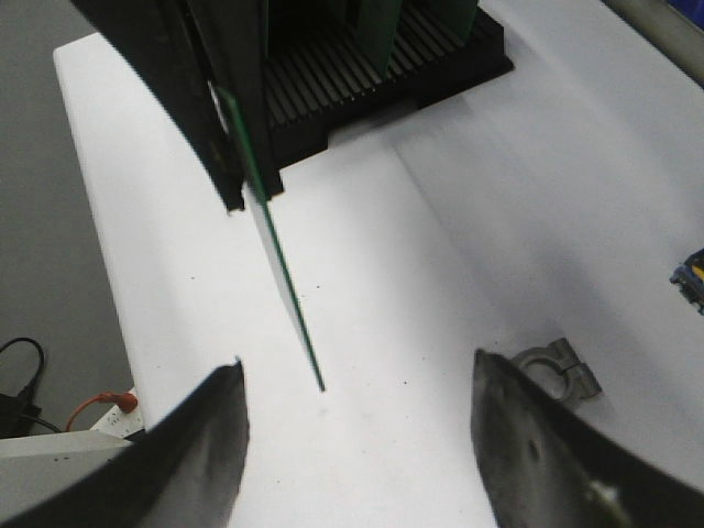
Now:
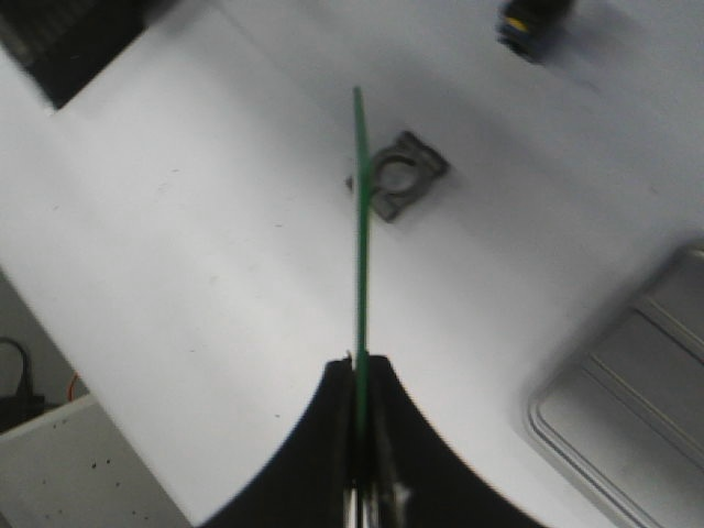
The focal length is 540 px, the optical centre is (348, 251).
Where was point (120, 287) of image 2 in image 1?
hidden
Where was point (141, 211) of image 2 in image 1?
[272, 311]
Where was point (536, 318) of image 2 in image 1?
out of view
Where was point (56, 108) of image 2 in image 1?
hidden
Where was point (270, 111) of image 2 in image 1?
[428, 265]
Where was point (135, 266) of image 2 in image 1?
[247, 363]
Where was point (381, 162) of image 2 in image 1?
[530, 360]
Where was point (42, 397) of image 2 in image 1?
[38, 411]
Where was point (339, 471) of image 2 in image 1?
on the gripper
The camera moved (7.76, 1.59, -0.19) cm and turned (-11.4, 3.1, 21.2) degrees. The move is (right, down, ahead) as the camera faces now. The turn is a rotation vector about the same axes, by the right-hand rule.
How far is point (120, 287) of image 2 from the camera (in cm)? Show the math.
Match in image 1: hidden, so can't triangulate
Estimated depth ≈ 37.6 cm
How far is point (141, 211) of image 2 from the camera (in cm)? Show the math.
Match in image 1: (272, 311)
Lens distortion: small
Without the rotation = (272, 311) rotated by (11.4, -3.1, -21.2) degrees = (250, 235)
Parallax in x = 250 - 141 = 109 px
Pixels from centre = 250 - 348 = -98 px
Depth = (focal length · move right - pixels from centre · move ahead) / parallax = (540 · 7.76 - (-98) · (-0.19)) / 109 = (4190.4 - 18.62) / 109 = 4171.78 / 109 = 38.3 cm
